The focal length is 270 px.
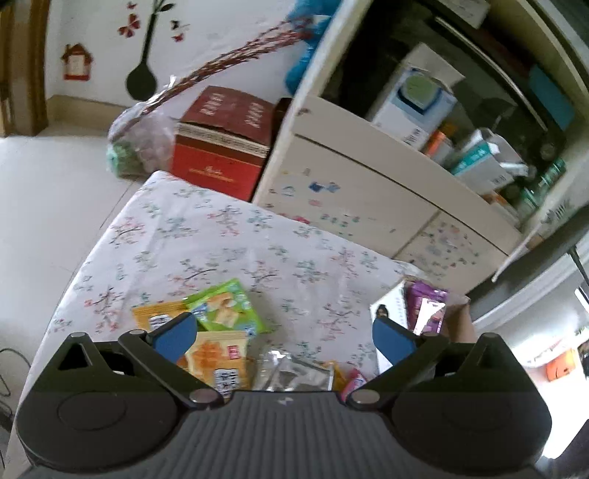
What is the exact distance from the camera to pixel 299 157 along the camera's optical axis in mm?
357

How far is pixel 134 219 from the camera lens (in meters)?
0.330

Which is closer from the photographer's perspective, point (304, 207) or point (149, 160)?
point (304, 207)

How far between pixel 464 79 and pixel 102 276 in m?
0.591

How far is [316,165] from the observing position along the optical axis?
363 millimetres

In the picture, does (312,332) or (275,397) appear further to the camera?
(312,332)

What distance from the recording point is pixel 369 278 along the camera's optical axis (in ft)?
1.405

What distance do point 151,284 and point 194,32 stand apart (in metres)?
0.722

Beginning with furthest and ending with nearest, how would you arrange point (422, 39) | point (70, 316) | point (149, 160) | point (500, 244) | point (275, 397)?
point (149, 160) → point (500, 244) → point (422, 39) → point (70, 316) → point (275, 397)

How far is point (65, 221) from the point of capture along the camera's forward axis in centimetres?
54.8

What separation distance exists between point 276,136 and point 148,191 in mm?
351

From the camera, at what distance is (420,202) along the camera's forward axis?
38.2 centimetres

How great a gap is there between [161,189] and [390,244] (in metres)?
0.388

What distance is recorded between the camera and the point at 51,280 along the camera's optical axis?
0.454 meters

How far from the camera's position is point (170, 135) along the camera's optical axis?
0.701 m

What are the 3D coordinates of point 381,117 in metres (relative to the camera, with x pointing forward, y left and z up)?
(0.313, -0.125, 0.178)

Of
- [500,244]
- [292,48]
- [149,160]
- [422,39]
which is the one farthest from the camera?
[149,160]

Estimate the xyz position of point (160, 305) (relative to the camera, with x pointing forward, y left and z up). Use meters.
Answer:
(0.268, 0.135, -0.056)

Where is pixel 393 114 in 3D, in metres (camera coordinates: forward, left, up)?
(0.307, -0.140, 0.180)

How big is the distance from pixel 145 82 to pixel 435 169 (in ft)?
2.825

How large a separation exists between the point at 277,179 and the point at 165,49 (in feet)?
2.108

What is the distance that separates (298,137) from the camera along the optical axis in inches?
13.18

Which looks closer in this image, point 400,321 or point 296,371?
point 296,371
